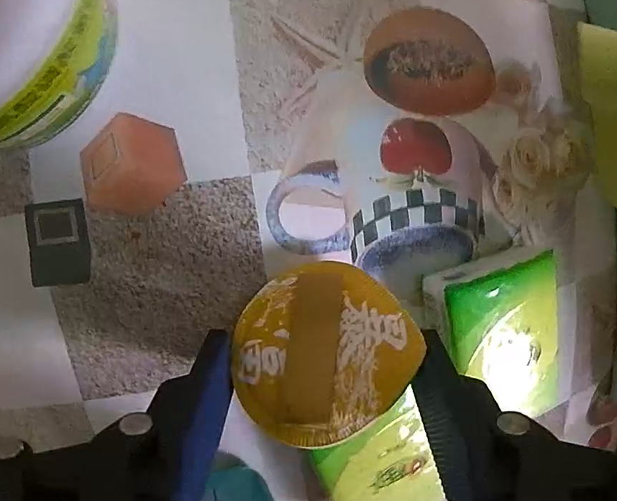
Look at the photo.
**Question:** Quick one: depth of the spot at (439, 18)? Report lengths in metres. Digits only.
**Answer:** 0.14

**Question:** Camera-wise, the spot at (294, 325) or the spot at (275, 459), which is closer?
**Answer:** spot at (294, 325)

**Question:** Tell me how far into the scene the spot at (409, 70) sits, measured from the camera. Report lengths in metres. Digits only.
**Answer:** 0.14

**Question:** which is deeper the spot at (281, 114) or the spot at (565, 423)
**Answer:** spot at (565, 423)

**Question:** Depth of the spot at (130, 147) from the viewer? Report lengths in metres. Digits only.
**Answer:** 0.12

**Question:** Judging from the image, how far is the spot at (130, 147) from the spot at (409, 70)? Report lengths in metres. Digits only.
**Answer:** 0.09

